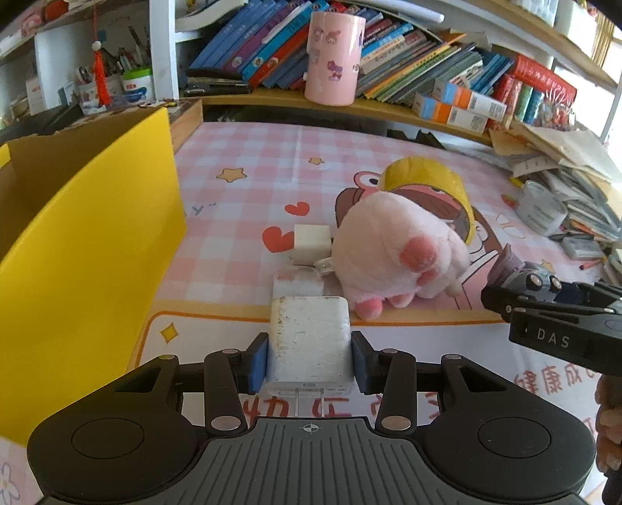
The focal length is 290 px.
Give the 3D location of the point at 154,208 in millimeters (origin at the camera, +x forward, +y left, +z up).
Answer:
(179, 111, 41)

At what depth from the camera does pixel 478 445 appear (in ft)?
0.153

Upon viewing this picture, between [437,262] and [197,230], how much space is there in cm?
20.1

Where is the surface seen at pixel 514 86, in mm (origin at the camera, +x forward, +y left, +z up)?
(413, -429, 387)

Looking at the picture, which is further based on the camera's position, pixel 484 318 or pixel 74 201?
pixel 484 318

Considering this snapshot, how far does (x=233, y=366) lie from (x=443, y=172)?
21.0 cm

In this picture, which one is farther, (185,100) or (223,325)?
(185,100)

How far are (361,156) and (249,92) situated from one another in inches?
9.52

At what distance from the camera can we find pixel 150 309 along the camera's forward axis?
0.614 ft

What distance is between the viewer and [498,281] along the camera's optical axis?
0.188 metres

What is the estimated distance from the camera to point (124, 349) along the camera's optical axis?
0.152 meters

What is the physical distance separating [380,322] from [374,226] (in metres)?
0.073

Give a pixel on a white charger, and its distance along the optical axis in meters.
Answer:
(309, 344), 0.126 meters

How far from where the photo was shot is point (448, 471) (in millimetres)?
42

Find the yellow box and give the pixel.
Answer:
(89, 249)

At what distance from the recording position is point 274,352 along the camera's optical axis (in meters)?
0.124

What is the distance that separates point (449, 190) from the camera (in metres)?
0.199

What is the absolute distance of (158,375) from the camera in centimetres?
8.1

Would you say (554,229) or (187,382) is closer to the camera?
(187,382)
